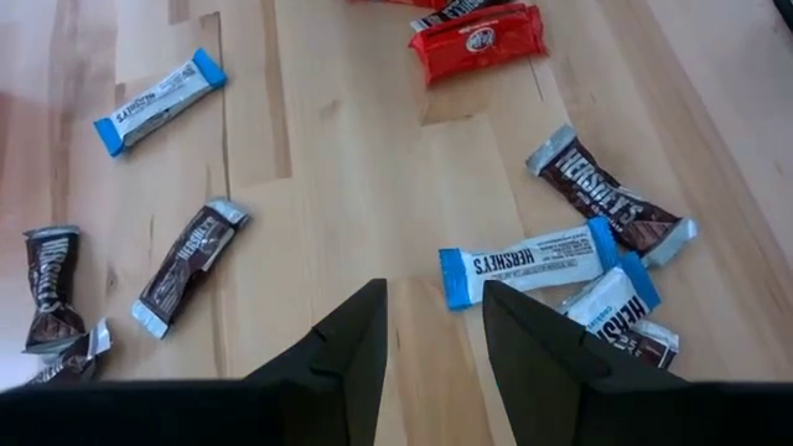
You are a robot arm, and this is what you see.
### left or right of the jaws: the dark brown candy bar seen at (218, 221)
Left, I think.

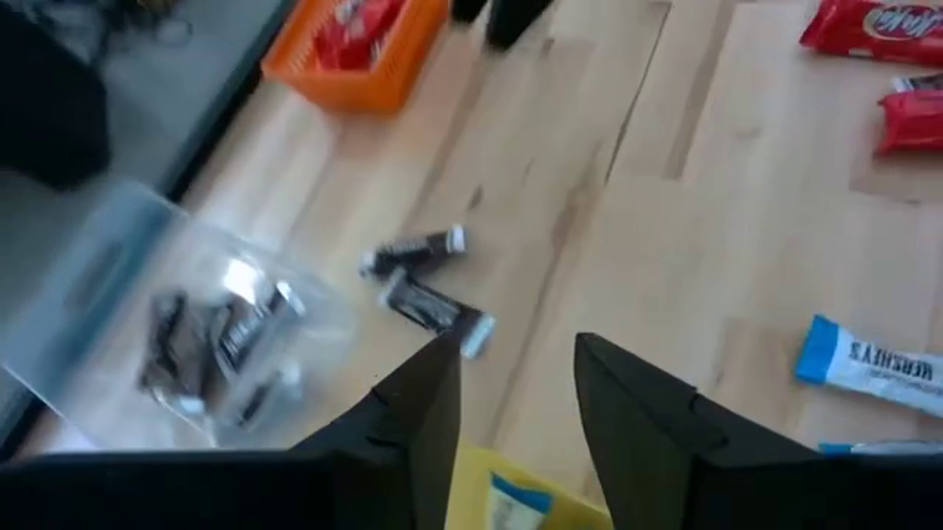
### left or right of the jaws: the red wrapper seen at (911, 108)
Right, I think.

